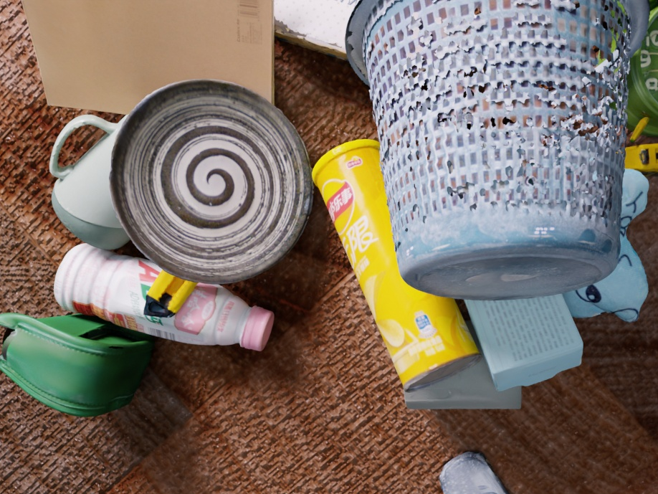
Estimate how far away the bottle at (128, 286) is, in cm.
62.6
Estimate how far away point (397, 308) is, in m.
0.526
